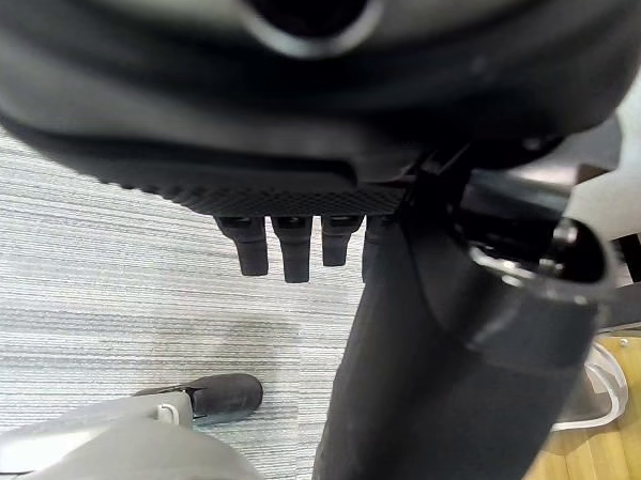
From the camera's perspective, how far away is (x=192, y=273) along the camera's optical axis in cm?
55.3

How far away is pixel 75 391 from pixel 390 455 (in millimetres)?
584

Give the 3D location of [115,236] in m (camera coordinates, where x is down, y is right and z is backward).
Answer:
(-0.004, -0.332, -0.538)

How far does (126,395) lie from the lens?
49.0 cm

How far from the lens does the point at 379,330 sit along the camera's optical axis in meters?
0.063

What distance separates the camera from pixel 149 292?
52.9 centimetres

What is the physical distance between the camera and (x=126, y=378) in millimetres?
494

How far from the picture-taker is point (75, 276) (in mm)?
511

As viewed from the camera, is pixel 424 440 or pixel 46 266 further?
pixel 46 266

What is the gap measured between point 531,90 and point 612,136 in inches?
0.76

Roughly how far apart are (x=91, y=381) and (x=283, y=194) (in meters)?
0.568

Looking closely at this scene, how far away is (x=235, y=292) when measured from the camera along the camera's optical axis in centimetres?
56.1

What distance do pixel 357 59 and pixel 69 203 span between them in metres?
0.636

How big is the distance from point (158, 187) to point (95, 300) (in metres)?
0.550

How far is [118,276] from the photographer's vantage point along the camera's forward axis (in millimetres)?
524

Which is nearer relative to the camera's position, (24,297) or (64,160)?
(64,160)

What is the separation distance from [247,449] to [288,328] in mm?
192

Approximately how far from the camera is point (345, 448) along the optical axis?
73 mm

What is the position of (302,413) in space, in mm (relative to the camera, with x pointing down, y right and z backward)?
(289, -30, -535)

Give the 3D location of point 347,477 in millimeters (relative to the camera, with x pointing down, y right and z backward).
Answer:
(54, 6, -73)

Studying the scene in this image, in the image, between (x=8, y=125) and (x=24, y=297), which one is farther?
(x=24, y=297)
